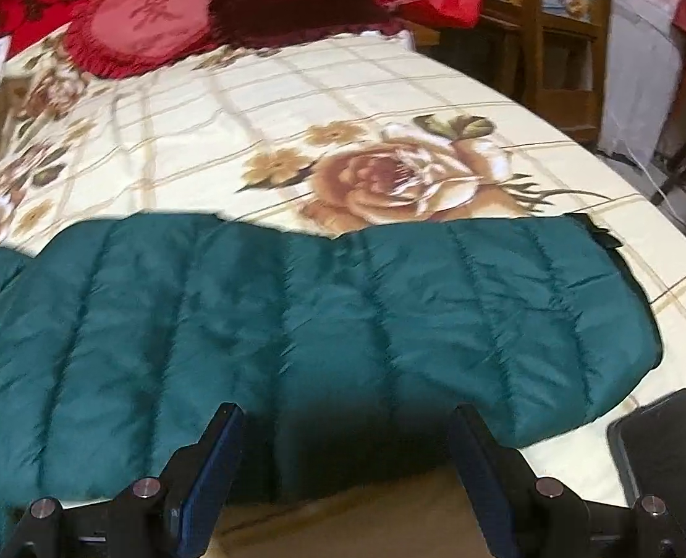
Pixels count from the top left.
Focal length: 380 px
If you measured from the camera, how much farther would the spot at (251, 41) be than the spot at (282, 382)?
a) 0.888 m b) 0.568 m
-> b)
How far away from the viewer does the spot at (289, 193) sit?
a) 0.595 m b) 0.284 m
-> b)
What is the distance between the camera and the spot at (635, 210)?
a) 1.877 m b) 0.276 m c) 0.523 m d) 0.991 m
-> b)
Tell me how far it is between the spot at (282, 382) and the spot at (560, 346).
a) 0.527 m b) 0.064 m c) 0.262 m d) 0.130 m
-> d)
